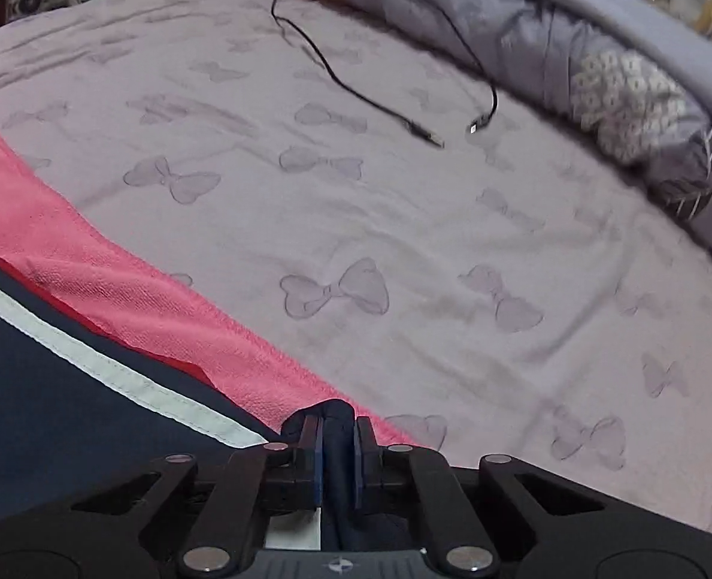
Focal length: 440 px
The camera's distance to point (497, 329) comes out to 229 millimetres.
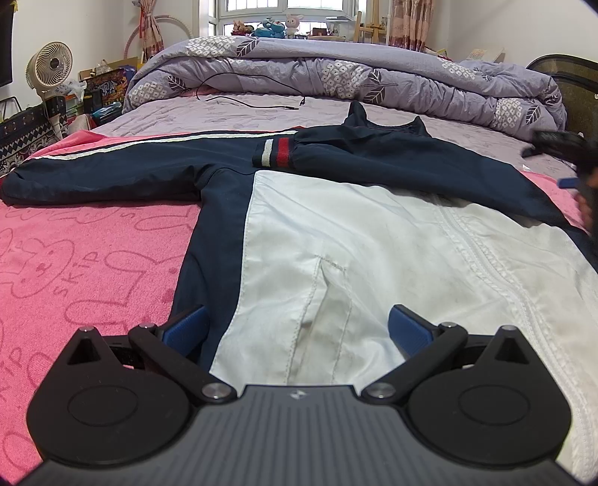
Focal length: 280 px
The camera's distance to point (107, 162) comes out to 302 millimetres.
